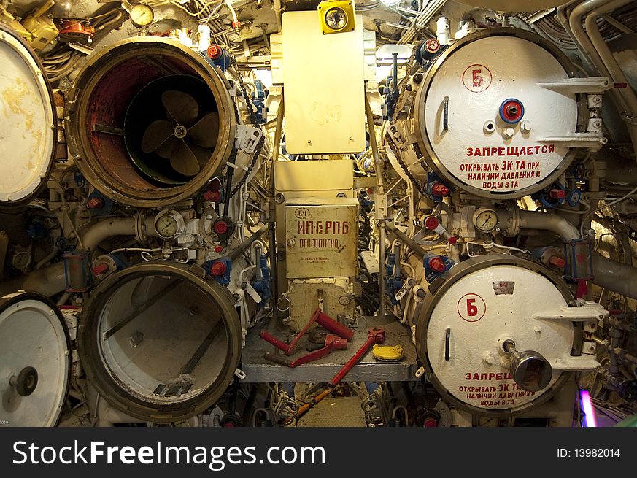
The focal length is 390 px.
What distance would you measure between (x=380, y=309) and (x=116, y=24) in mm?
3550

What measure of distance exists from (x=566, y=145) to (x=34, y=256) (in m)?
3.90

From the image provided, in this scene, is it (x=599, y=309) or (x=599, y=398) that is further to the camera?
(x=599, y=398)

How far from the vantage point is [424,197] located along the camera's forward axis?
3186 millimetres

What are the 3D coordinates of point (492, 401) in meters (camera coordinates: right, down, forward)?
(1.13, 1.06, 2.53)

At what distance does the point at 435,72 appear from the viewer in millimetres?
2446

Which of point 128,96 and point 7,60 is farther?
point 128,96

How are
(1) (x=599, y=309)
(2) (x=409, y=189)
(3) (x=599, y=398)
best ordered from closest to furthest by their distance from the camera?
(1) (x=599, y=309) → (2) (x=409, y=189) → (3) (x=599, y=398)

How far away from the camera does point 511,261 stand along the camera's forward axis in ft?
8.01

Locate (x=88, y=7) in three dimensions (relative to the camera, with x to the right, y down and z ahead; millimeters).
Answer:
(-1785, -1796, 3028)

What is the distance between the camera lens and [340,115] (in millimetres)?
3758

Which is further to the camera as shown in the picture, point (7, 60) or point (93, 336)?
point (93, 336)

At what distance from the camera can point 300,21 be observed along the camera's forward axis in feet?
12.4

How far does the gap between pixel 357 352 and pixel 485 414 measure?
0.93 meters

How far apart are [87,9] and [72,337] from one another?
248 centimetres

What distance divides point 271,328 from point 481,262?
1.91 metres

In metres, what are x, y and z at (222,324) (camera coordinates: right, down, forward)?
(-0.87, 0.77, 3.52)

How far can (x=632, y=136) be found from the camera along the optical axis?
273 cm

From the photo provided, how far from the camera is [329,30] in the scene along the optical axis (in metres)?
3.09

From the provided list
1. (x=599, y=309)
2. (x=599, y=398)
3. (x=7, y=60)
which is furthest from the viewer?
(x=599, y=398)

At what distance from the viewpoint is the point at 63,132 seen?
2.63 metres

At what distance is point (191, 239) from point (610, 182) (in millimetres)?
3393

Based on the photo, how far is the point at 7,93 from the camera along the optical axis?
2.04 metres
